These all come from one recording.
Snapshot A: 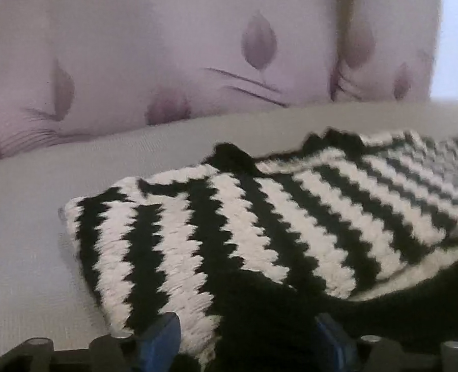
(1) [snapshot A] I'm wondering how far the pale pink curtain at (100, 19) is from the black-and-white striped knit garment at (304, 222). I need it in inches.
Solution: About 13.0 in apart.
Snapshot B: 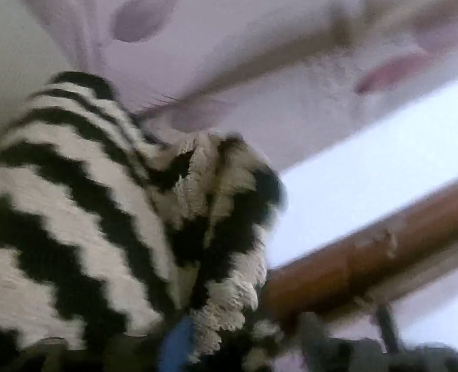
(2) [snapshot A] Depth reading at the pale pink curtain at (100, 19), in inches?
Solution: Maybe 15.4 in.
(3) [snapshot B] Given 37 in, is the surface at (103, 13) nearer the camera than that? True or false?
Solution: True
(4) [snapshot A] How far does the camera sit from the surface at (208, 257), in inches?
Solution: 8.1 in.
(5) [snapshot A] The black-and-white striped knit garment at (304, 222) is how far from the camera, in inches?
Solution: 9.4 in from the camera.
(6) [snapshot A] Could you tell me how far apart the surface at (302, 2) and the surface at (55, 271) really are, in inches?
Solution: About 18.8 in.
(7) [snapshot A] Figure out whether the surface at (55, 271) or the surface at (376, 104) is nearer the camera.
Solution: the surface at (55, 271)
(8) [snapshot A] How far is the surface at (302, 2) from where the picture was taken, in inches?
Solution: Roughly 19.8 in from the viewpoint.
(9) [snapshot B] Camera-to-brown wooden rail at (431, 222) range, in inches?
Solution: That's 45.7 in.
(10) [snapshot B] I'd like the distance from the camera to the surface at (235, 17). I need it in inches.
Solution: 17.1 in or so.
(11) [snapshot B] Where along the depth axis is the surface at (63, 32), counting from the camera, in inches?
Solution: About 14.7 in.
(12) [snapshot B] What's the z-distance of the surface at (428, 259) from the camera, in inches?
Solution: The depth is 51.7 in.
